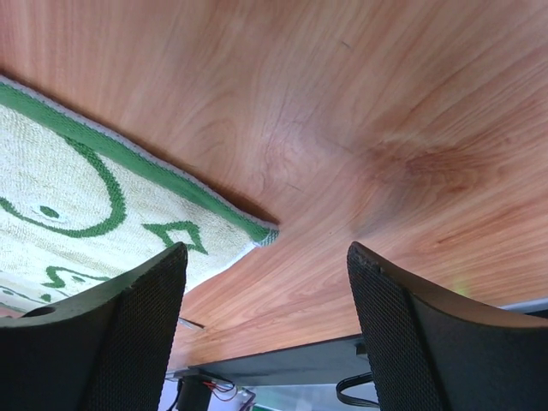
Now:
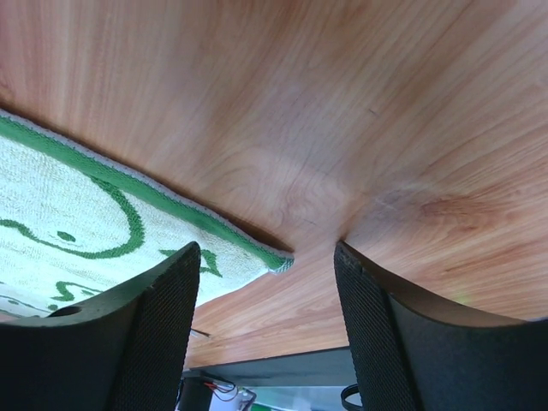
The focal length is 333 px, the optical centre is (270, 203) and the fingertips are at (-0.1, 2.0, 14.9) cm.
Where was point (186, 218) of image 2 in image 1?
[164, 184]
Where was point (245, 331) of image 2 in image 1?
[238, 322]
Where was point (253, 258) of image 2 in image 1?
[237, 230]
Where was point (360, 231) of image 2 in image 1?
[344, 196]
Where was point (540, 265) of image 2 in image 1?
[537, 231]
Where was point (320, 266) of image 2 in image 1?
[307, 241]
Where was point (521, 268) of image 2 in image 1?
[517, 236]
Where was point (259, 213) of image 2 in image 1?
[239, 177]
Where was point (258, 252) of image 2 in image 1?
[241, 223]
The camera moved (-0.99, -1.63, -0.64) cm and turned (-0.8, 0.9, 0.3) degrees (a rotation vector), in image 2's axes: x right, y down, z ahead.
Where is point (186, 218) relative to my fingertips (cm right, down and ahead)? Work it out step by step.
In image 1: (164, 184)
Lens distortion: small
Without the rotation = (164, 184) rotated by (0.8, -0.9, -0.3) degrees = (158, 180)
Shift in y = 180 − 218 = -38 px
Pixels from centre = 180 − 203 = -23 px
Depth = (focal length × move down − pixels from centre × move ahead) / shift = (333 × (-1.63) − (-23) × (-0.64)) / (-38) = (-542.79 − 14.72) / (-38) = -557.51 / (-38) = 14.7 cm
Right of the camera = (x − centre x) × depth / focal length = (186 − 270) × 14.7 / 333 = -3.7 cm
Down from the camera = (y − centre y) × depth / focal length = (218 − 203) × 14.7 / 333 = 0.7 cm
Offset = (right, down, depth) − fingertips = (-3.7, 0.7, 14.7) − (-0.1, 2.0, 14.9) = (-3.6, -1.3, -0.2) cm
Would closing now pinch that exact spot? maybe
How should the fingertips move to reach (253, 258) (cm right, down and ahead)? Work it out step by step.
In image 1: (237, 230)
Lens distortion: small
Without the rotation = (237, 230) rotated by (0.8, -0.9, -0.3) degrees = (232, 226)
Shift in y = 226 − 258 = -32 px
Pixels from centre = 226 − 203 = 23 px
Depth = (focal length × move down − pixels from centre × move ahead) / shift = (333 × (-1.63) − 23 × (-0.64)) / (-32) = (-542.79 − (-14.72)) / (-32) = -528.07 / (-32) = 16.5 cm
Right of the camera = (x − centre x) × depth / focal length = (253 − 270) × 16.5 / 333 = -0.8 cm
Down from the camera = (y − centre y) × depth / focal length = (258 − 203) × 16.5 / 333 = 2.7 cm
Offset = (right, down, depth) − fingertips = (-0.8, 2.7, 16.5) − (-0.1, 2.0, 14.9) = (-0.7, 0.7, 1.6) cm
Would closing now pinch that exact spot? maybe
